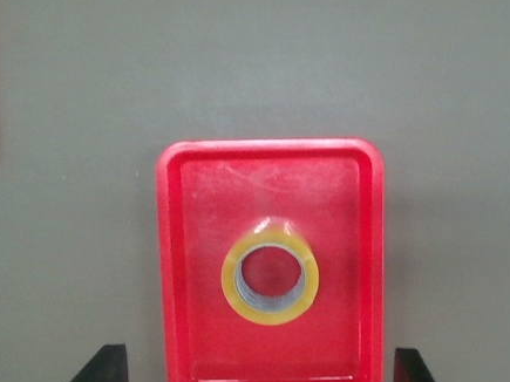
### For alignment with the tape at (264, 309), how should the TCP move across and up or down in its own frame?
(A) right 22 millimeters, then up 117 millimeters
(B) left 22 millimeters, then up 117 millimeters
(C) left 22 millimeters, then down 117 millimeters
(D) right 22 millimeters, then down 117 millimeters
(C)

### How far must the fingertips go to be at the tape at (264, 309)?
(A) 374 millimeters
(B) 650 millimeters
(A)

